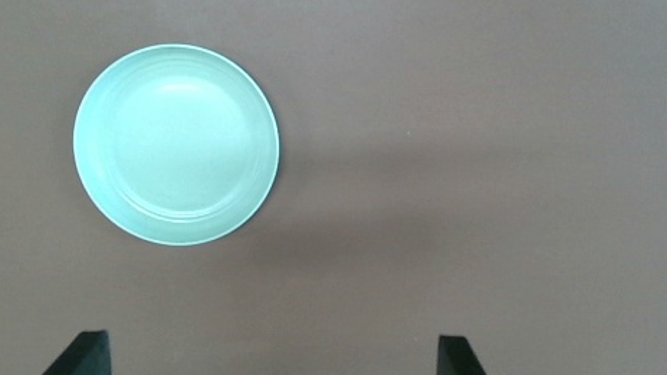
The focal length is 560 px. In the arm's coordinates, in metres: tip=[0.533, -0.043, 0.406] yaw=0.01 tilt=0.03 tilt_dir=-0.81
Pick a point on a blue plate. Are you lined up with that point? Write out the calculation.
Blue plate: pixel (176, 141)
Where the gripper would land: (292, 148)
Offset right in the image ≈ -0.117 m
Offset up in the image ≈ 0.009 m
Image right, in the arm's axes = (cos(yaw), sin(yaw)) = (cos(0.01), sin(0.01)) = (1.000, 0.010)
Image up, in the arm's axes = (-sin(yaw), cos(yaw)) = (-0.010, 1.000)
Move = offset right * image right + offset up * image up = -0.117 * (1.000, 0.010) + 0.009 * (-0.010, 1.000) = (-0.117, 0.008) m
Goal = tip + move = (0.533, -0.043) + (-0.117, 0.008) = (0.416, -0.035) m
Length of the move = sqrt((-0.117)^2 + 0.008^2) = 0.117 m
Lined up (within 0.02 m)? 0.117 >= 0.02, so no
